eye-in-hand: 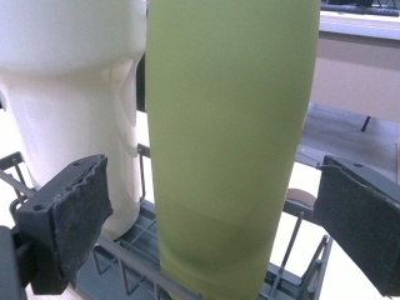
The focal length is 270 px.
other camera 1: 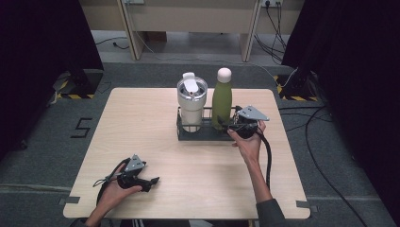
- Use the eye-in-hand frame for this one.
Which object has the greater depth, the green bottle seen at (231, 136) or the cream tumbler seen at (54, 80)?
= cream tumbler
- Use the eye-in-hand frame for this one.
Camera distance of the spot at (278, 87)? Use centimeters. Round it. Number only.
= 9
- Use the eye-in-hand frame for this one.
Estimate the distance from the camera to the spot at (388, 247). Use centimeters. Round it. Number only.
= 7
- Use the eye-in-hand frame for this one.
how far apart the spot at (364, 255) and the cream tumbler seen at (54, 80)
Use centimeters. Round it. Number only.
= 14
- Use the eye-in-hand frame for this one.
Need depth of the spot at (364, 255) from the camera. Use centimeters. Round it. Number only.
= 8
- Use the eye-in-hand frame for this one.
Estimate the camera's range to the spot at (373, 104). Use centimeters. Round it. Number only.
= 135
